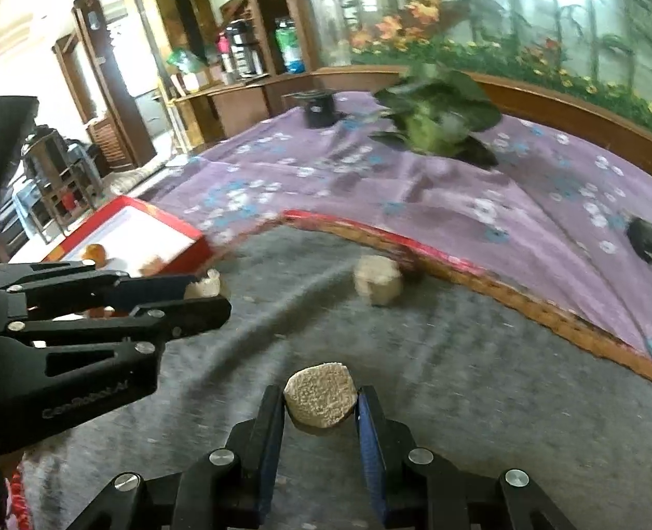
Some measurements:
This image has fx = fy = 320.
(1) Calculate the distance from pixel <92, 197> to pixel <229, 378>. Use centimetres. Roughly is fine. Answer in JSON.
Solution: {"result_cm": 372}
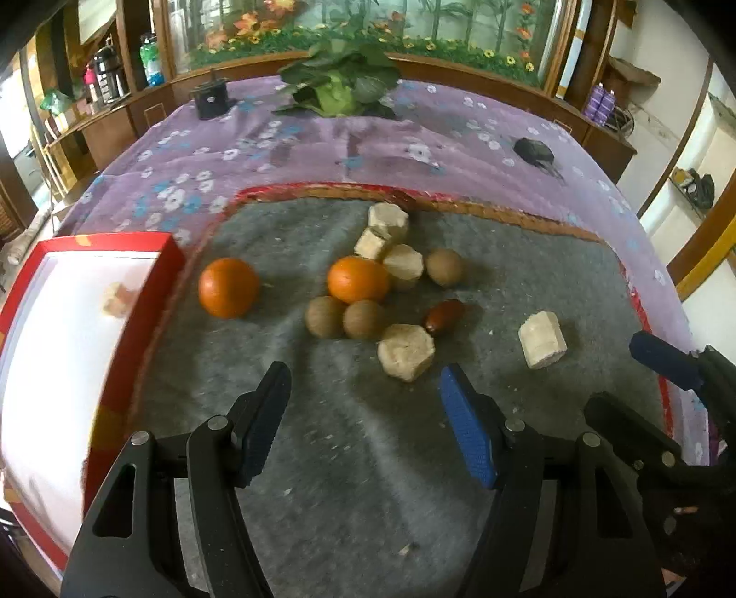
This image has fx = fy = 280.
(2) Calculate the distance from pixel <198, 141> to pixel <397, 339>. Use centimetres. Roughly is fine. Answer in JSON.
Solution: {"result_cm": 38}
